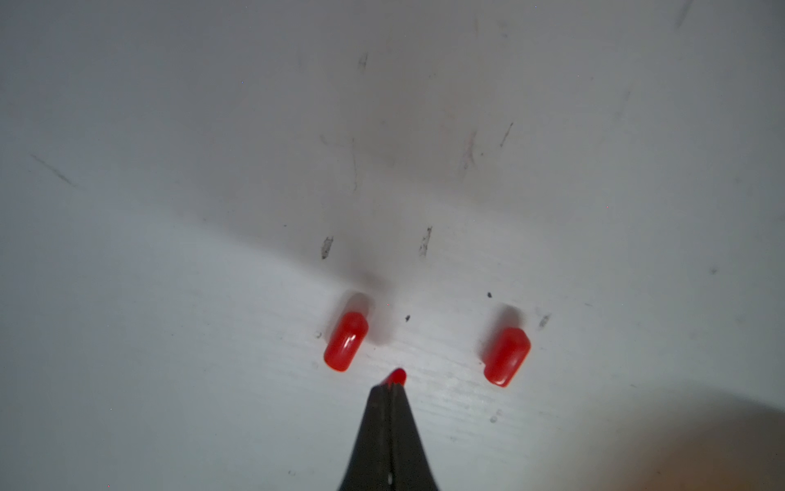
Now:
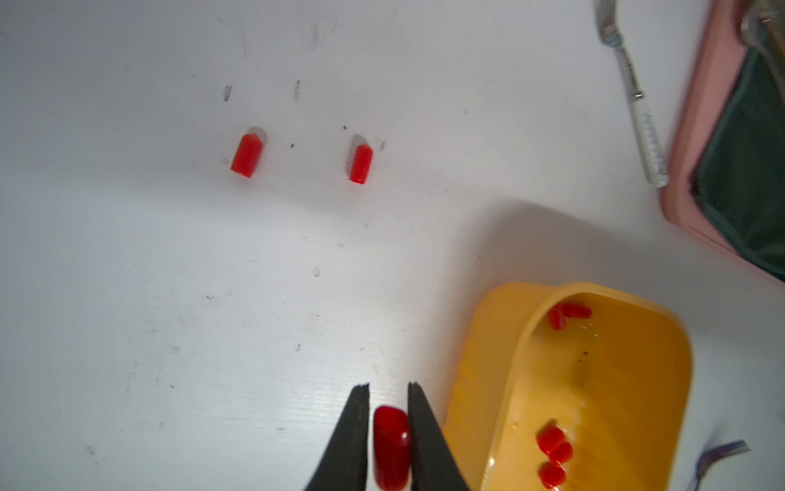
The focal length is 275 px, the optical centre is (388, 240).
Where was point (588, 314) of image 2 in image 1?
out of view
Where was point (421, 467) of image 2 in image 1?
on the gripper
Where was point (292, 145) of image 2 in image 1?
[408, 317]
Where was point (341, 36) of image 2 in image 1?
[513, 150]
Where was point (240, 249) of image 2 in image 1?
[328, 433]
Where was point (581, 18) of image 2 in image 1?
out of view
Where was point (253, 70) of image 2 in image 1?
[365, 214]
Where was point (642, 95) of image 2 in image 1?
out of view
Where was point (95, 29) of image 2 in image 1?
[163, 165]
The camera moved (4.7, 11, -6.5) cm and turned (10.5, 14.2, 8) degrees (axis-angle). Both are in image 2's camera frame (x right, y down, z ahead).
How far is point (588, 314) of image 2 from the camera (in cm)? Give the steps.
Match in image 1: out of view, so can't triangulate
Depth by eye ≈ 23.7 cm
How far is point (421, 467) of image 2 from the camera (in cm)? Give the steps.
Match in image 1: it moves with the camera, so can't triangulate
Depth by eye ≈ 6.3 cm
